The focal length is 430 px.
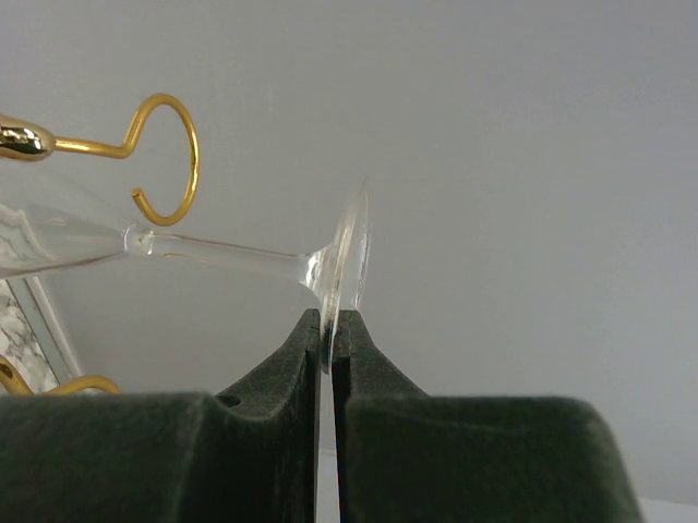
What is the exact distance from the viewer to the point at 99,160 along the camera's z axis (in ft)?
1.263

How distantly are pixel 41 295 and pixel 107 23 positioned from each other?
307 mm

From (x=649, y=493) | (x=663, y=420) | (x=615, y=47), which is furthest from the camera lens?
(x=649, y=493)

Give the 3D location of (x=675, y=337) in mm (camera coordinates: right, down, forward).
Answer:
(293, 66, 382)

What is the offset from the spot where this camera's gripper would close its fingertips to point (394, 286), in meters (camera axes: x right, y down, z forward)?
(0.047, 0.003, 0.256)

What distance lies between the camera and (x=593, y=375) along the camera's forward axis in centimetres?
42.0

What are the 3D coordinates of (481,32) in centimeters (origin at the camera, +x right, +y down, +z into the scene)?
(8.9, -15.8, 28.9)

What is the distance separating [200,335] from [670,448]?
0.522 metres

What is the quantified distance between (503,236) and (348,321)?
0.887ft

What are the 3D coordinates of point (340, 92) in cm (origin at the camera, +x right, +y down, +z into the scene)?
(-0.8, -13.0, 32.4)

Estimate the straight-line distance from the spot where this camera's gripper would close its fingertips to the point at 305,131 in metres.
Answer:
0.232

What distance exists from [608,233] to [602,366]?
146 millimetres

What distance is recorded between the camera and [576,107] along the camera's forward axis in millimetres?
303

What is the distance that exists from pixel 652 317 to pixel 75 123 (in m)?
0.536

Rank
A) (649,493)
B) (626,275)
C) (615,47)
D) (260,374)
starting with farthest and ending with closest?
1. (649,493)
2. (626,275)
3. (615,47)
4. (260,374)

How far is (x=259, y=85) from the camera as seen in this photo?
33.0 centimetres

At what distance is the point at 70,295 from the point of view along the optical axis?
0.478 metres

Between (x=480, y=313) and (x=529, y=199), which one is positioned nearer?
(x=529, y=199)

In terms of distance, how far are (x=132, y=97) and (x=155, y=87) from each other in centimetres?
2.4

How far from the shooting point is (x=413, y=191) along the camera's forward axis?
35.5 centimetres

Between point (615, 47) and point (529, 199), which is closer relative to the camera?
point (615, 47)

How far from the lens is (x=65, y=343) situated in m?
0.509

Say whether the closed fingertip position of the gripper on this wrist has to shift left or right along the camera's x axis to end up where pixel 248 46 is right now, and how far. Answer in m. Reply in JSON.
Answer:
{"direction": "left", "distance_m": 0.070}

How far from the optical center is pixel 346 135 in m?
0.341

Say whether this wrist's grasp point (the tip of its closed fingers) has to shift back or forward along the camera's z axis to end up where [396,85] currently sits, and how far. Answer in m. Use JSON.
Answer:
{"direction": "forward", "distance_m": 0.166}

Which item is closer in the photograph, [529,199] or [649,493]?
[529,199]

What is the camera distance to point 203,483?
0.031m
